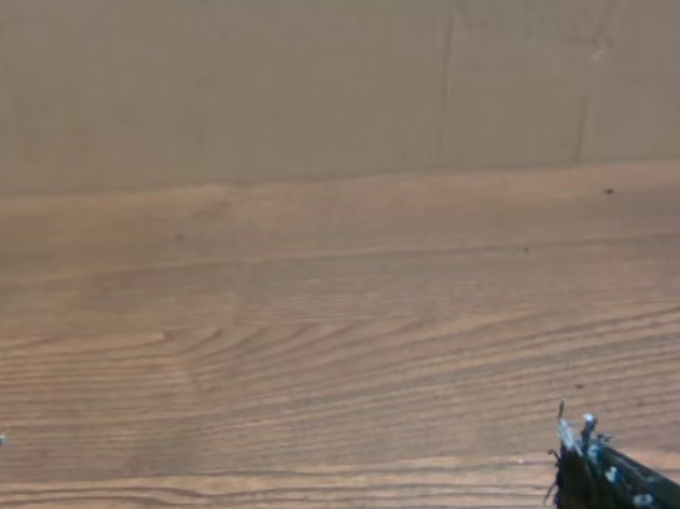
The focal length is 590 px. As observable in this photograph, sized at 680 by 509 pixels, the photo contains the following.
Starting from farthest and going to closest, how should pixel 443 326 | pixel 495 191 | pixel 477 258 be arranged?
pixel 495 191
pixel 477 258
pixel 443 326

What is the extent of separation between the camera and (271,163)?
2.019 ft

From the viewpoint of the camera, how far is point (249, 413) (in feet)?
1.089

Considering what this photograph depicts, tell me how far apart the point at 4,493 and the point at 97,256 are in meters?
0.242

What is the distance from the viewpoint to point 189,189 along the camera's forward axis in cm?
60.1

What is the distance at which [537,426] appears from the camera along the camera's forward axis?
1.069ft

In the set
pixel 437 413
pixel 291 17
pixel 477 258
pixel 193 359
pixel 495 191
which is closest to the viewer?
pixel 437 413

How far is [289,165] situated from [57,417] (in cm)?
36.3

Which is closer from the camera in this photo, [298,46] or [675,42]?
[298,46]

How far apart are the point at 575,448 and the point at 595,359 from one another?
0.303 m

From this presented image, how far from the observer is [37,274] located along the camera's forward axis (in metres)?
0.462

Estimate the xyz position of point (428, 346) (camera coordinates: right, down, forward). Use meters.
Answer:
(0.056, 0.059, 0.384)

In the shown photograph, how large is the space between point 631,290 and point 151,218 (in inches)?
15.96

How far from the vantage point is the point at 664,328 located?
40.0 centimetres

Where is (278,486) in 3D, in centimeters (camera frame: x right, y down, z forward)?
(-3.1, 11.5, 29.0)

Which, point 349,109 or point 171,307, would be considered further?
point 349,109

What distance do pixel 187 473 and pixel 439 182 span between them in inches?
15.91

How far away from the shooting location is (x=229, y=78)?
0.568 meters

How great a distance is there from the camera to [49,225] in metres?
0.537

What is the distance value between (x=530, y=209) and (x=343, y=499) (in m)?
0.353

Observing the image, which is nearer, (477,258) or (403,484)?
(403,484)

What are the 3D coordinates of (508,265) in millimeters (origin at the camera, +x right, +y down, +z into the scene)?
(128, 8, 467)

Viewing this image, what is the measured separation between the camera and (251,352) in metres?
0.378
